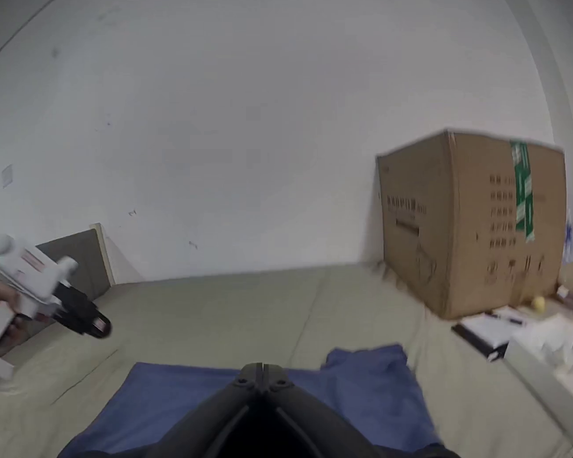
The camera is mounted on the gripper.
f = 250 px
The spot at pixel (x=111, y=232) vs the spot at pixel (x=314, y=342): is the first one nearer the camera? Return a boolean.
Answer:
false
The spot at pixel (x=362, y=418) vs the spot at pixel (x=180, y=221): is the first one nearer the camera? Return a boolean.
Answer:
true
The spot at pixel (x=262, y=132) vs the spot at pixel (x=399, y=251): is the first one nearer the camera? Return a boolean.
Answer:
false
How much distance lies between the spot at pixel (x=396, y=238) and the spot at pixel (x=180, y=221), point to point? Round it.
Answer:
1.00 m
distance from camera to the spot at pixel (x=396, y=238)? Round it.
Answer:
0.97 m
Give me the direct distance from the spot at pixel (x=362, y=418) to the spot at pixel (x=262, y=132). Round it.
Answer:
1.12 m
